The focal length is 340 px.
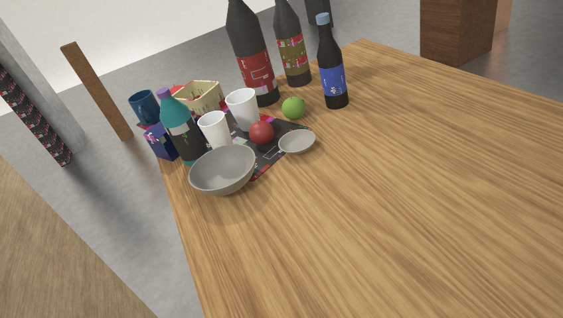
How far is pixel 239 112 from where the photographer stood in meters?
0.86

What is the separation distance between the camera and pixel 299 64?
0.99m

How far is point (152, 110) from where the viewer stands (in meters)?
1.06

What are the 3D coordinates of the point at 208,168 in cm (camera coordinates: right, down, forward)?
(-16.6, 2.2, 77.7)

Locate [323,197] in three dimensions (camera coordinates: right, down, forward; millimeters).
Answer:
(80, 73, 651)

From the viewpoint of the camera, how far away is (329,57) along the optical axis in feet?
2.61

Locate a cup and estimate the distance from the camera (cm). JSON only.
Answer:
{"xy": [216, 130], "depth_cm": 77.2}

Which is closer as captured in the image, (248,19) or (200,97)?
(248,19)

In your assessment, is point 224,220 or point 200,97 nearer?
point 224,220

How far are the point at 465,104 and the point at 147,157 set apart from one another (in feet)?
8.05

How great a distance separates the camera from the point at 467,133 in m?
0.69

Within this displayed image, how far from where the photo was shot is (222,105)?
1047 millimetres

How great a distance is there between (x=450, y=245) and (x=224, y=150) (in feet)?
1.63

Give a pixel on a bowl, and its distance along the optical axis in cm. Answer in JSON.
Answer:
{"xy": [297, 141], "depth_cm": 80.3}

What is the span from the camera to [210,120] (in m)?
0.82

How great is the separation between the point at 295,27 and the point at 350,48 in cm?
29.8

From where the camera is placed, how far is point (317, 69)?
1095 millimetres

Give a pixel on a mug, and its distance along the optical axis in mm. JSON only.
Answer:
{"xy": [145, 107], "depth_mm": 1041}

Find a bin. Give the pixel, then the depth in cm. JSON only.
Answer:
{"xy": [204, 101], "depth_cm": 98.4}

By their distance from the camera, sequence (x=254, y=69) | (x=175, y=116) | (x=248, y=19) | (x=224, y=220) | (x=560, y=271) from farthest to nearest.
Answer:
(x=254, y=69) → (x=248, y=19) → (x=175, y=116) → (x=224, y=220) → (x=560, y=271)

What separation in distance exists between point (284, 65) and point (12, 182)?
0.80m
